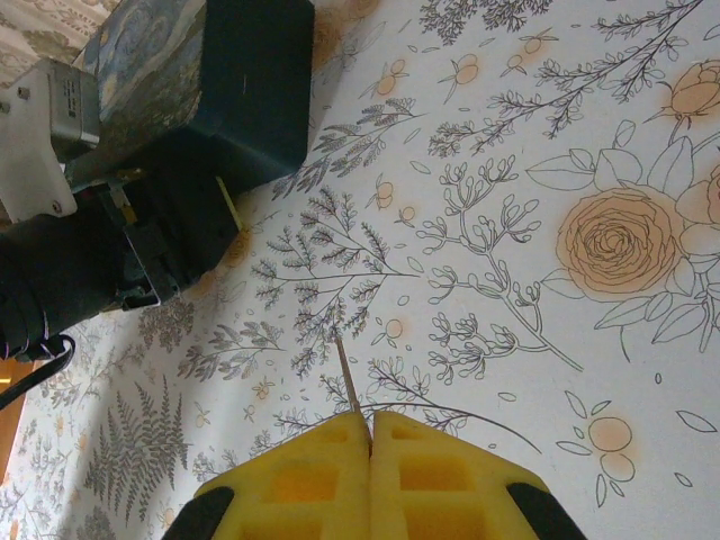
what depth is the blue starry-night box located at (214, 68) at
(Unit: inches)
Answer: 8.3 inches
what depth is the bare floral bench located at (540, 135) at
(Unit: inches)
Answer: 7.0 inches
what depth is the point at (584, 287) at
(Unit: inches)
Answer: 6.2 inches
what depth is the point at (565, 132) at
(Unit: inches)
Answer: 6.7 inches
what depth is the point at (458, 135) at
(Unit: inches)
Answer: 7.9 inches
what depth is the point at (441, 408) at
(Unit: inches)
Answer: 7.2 inches
Give the 3D distance separating the bare floral bench located at (540, 135) and the point at (458, 135). (Unit: inches)
Answer: 1.5 inches
